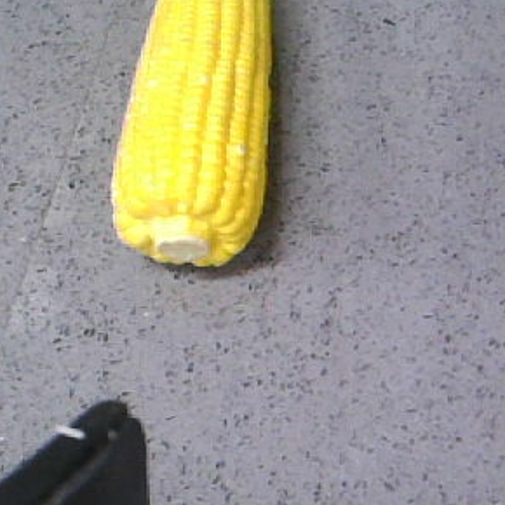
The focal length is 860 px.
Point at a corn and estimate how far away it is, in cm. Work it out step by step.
Location: (192, 147)
Edges: (134, 77), (268, 94)
Size in pixels = sqrt((268 - 134)**2 + (94 - 77)**2) = 135 px
True size ~ 4.8 cm
Depth = focal length * true size / size in pixels = 860 * 4.8 / 135 = 30.6 cm
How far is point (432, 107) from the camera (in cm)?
35.3
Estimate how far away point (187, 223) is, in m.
0.280
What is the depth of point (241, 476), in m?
0.264
